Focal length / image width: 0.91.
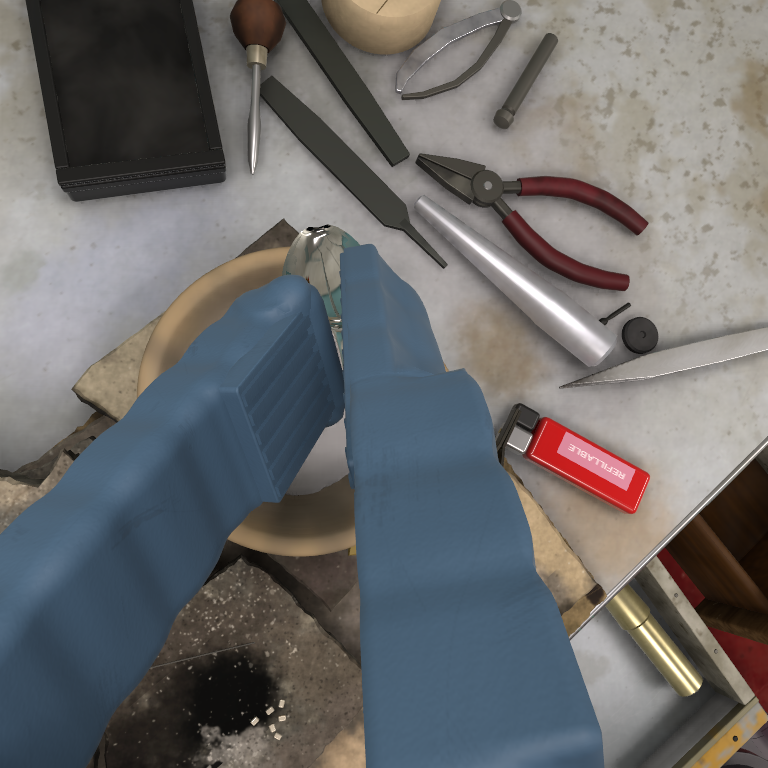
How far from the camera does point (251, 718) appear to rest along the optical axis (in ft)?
0.903

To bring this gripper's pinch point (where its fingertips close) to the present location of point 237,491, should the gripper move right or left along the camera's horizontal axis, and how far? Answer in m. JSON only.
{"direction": "left", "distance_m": 0.021}

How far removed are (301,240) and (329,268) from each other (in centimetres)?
1.2

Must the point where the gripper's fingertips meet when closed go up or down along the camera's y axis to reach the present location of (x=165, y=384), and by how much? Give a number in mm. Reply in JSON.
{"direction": "down", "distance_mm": 20}

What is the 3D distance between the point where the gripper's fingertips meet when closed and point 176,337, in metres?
0.081

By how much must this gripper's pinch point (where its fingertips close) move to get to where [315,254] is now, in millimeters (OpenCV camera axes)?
(-13, -21, 29)

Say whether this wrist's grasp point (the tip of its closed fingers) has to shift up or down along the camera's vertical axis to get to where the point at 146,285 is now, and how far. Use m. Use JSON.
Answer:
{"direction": "up", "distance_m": 0.025}

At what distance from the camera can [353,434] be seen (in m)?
0.108

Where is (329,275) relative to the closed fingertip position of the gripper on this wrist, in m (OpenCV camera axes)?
(-0.008, -0.013, 0.026)

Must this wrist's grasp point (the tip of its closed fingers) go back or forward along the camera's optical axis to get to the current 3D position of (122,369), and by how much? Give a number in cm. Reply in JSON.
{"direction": "forward", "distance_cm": 8.5}

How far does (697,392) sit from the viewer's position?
36.7 centimetres

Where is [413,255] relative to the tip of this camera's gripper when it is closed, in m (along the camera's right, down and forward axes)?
(0.024, -0.044, 0.158)

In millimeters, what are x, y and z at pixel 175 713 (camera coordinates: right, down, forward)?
(-81, 127, 271)

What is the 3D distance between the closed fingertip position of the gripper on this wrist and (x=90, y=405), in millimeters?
147

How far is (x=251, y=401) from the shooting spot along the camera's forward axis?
0.140 meters

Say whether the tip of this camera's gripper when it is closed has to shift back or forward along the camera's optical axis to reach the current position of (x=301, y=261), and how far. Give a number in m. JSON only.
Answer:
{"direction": "forward", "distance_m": 0.025}

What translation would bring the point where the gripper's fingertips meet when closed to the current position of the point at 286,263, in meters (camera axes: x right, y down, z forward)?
(-0.021, -0.016, 0.021)

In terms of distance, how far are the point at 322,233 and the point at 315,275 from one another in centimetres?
1.5

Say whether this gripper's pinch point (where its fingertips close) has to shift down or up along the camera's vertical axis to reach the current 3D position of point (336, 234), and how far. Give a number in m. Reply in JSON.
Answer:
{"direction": "up", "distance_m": 0.027}
